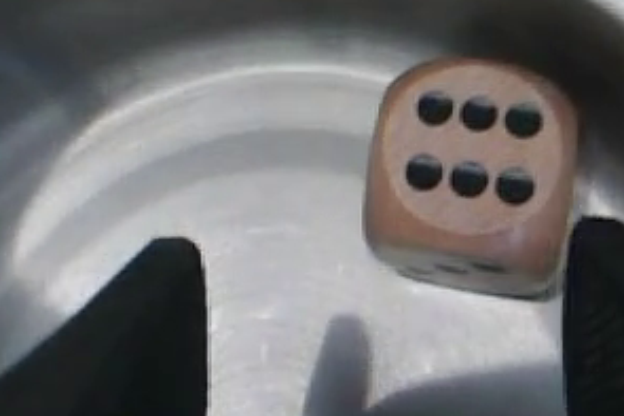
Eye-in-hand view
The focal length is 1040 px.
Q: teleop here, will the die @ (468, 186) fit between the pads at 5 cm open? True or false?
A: true
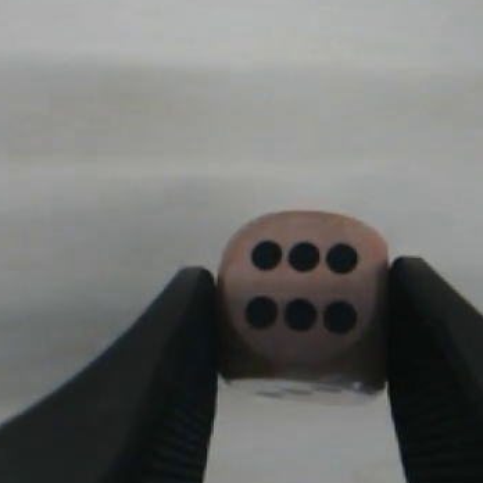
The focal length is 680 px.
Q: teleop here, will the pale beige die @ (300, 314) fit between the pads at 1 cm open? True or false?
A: false
